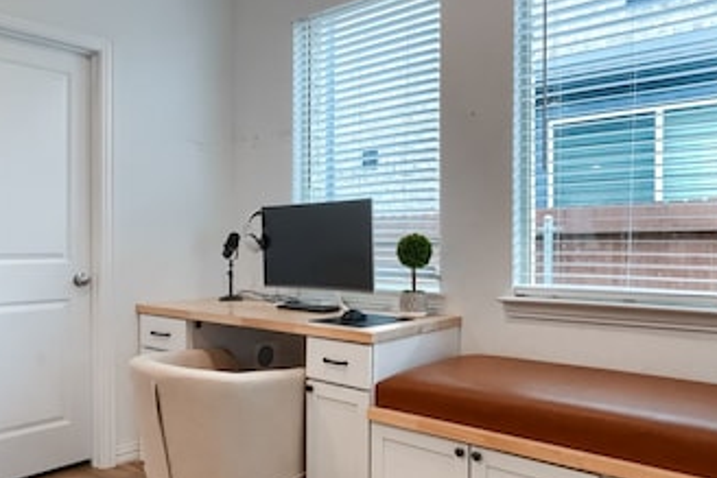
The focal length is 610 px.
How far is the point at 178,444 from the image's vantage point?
2.23m

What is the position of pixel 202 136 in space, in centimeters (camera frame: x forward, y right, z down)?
(353, -92, -59)

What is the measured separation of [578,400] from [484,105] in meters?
1.36

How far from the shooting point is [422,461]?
2072 mm

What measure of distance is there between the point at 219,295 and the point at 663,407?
8.12 ft

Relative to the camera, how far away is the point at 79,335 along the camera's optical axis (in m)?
2.99

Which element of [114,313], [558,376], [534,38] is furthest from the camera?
[114,313]

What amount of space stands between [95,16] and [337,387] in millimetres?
2197

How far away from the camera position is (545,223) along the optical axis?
101 inches

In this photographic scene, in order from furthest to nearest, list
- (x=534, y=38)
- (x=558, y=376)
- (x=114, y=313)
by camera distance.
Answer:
1. (x=114, y=313)
2. (x=534, y=38)
3. (x=558, y=376)

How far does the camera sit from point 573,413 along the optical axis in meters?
1.77

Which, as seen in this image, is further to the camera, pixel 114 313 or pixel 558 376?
pixel 114 313

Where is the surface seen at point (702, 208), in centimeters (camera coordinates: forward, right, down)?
(221, 119, -10)

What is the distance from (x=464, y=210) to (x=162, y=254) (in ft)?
5.44

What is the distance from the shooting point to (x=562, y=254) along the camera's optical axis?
8.24 ft

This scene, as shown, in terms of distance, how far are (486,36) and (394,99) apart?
0.56 m

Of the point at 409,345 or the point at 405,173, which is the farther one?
the point at 405,173

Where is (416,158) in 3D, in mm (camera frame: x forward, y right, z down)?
(2960, 270, -384)

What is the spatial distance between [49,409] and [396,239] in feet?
6.21

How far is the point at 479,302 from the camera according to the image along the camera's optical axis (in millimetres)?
2655

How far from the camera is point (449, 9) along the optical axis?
2.80 m

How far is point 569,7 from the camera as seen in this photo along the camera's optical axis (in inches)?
98.9
